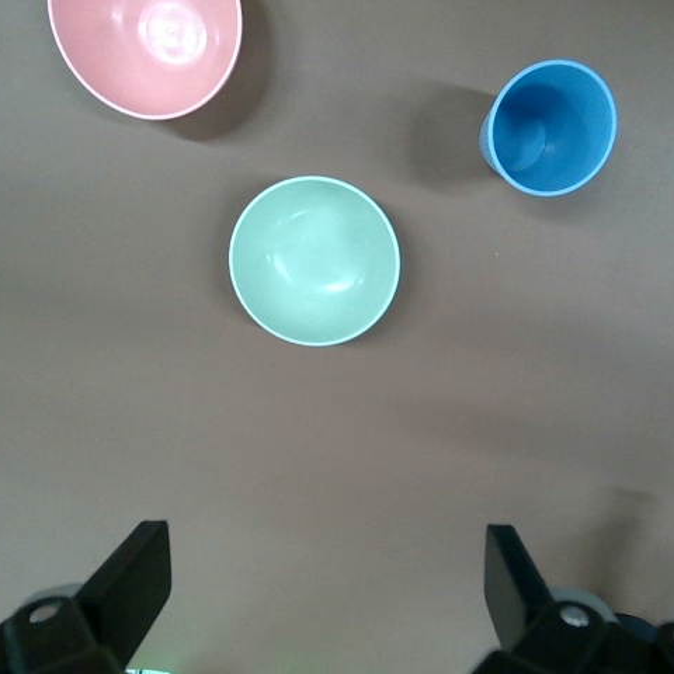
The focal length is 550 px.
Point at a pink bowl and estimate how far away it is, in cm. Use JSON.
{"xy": [155, 59], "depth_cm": 42.4}
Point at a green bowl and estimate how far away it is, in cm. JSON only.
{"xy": [313, 256], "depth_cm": 47.8}
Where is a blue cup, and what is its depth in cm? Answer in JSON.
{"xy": [551, 125], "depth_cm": 43.4}
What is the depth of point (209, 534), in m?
0.573
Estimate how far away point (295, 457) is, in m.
0.543
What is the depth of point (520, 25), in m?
0.423
